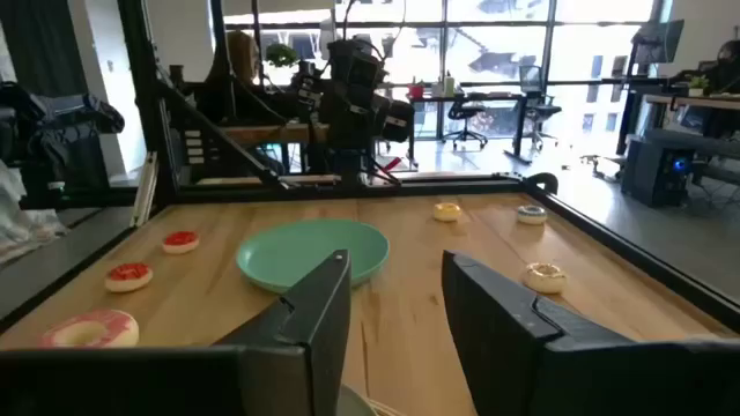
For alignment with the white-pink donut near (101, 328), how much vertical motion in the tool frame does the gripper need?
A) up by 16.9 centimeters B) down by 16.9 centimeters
B

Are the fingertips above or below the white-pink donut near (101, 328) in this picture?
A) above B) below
A

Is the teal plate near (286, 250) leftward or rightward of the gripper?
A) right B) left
B

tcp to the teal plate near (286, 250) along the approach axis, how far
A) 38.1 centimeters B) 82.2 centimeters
A

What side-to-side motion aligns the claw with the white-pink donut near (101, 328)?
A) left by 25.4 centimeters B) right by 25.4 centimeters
A

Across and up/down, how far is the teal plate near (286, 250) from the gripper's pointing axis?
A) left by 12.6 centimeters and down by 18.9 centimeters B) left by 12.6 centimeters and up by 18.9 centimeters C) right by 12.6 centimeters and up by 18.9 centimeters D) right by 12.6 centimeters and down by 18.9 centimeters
A

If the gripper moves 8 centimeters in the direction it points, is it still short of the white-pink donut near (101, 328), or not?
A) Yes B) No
A

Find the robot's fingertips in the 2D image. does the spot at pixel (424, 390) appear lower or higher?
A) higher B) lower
B

